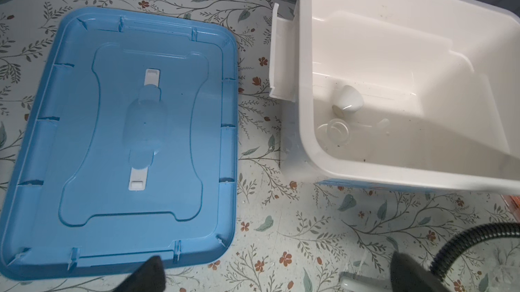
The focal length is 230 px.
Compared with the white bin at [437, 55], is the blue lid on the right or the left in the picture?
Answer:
left
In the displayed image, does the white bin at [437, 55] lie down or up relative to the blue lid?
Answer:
up
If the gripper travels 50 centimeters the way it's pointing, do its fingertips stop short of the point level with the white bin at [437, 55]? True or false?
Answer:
false
